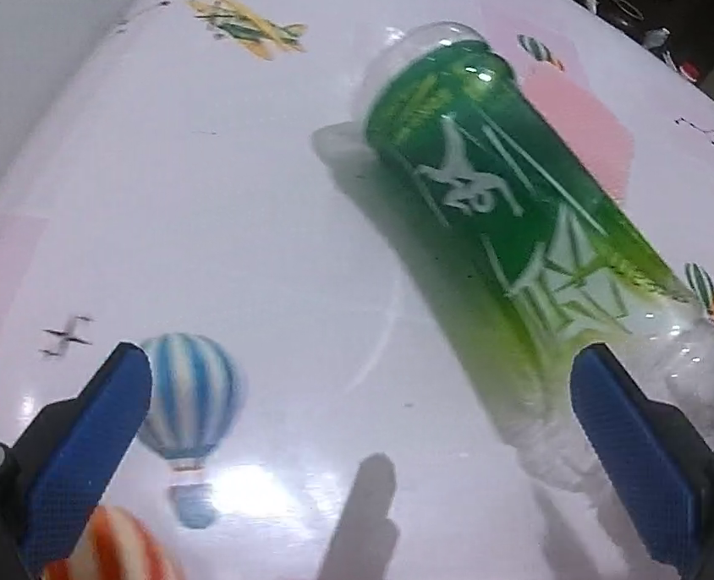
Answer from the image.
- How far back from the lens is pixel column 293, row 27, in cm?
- 26.9 centimeters
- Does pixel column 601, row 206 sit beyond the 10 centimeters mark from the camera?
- yes
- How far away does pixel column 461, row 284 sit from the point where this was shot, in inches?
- 8.6 inches
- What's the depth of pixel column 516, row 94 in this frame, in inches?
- 7.3 inches
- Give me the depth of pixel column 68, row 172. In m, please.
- 0.180 meters
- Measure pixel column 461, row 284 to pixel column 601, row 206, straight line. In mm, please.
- 70 millimeters
